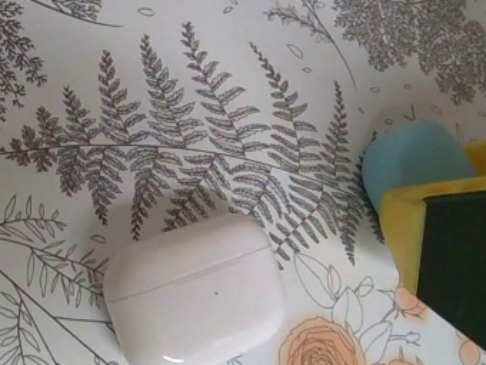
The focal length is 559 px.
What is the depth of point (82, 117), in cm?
18.9
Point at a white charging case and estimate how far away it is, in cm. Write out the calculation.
Position in the image: (198, 295)
Opposite edges: (113, 326), (278, 271)
Size in the image = sqrt((278 - 113)^2 + (326 - 271)^2) = 174 px
Physical size ≈ 5.7 cm
Distance = focal length * physical size / size in the image = 559 * 5.7 / 174 = 18.3 cm
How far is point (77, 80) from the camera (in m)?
0.191
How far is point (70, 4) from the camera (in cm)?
19.6
